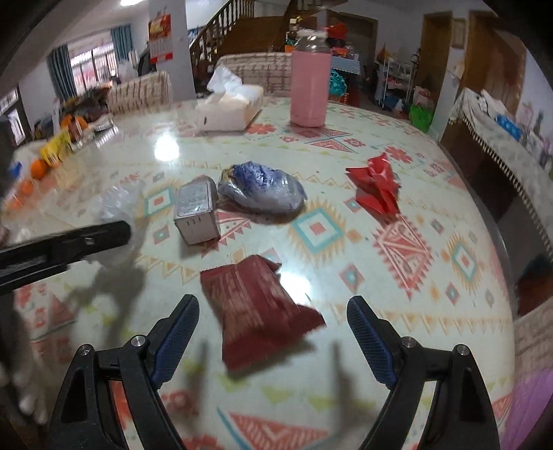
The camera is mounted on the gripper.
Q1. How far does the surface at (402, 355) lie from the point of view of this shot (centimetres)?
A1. 6.1 cm

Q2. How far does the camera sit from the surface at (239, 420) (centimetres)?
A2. 10.0 cm

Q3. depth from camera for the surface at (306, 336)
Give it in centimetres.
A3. 13.7 cm

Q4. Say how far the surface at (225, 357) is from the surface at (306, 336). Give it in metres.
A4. 0.058 m

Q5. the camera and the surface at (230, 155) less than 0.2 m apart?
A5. no

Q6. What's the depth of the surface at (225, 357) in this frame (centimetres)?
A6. 10.9 cm

